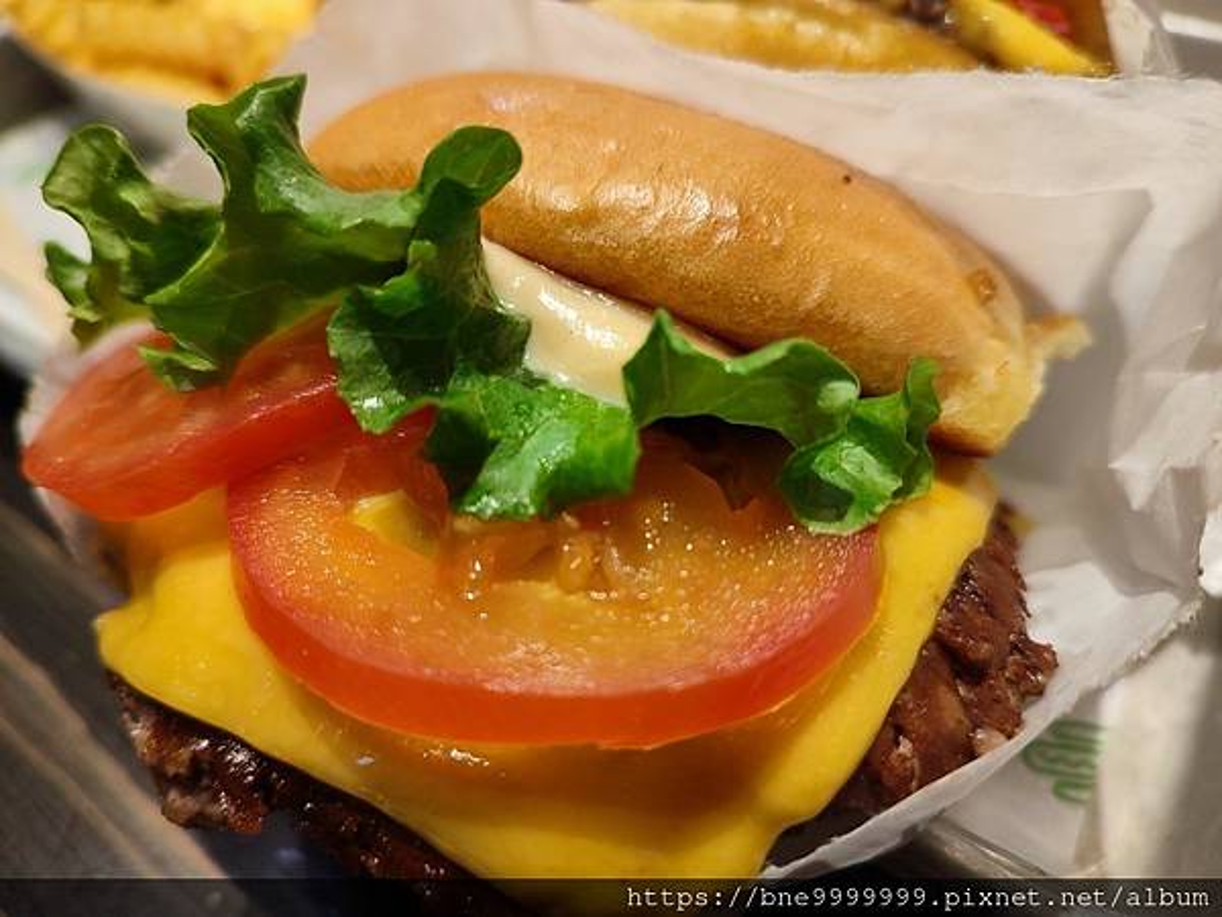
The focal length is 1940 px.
Between the point at column 261, row 702 and the point at column 1031, row 47, which is further from where the shot was taken? point at column 1031, row 47
Calculate the distance from the melted yellow cheese slice at column 544, row 785 to the burger at column 538, row 481. (in centimeters) Number only. 3.5
How far does the camera sit from the burger at column 538, row 481 (centimeters)? Number only. 20.1
How far is the red tomato slice at column 540, row 602 away from the point at column 261, row 702 (centimeters)? Number only. 3.6
Is the separation between the melted yellow cheese slice at column 544, row 785 and the camera under 15 cm? Write 1 for yes and 0 for no. 0
How far away does the red tomato slice at column 540, row 602 sit from the point where this was shot (centimeters)? Number only. 20.7
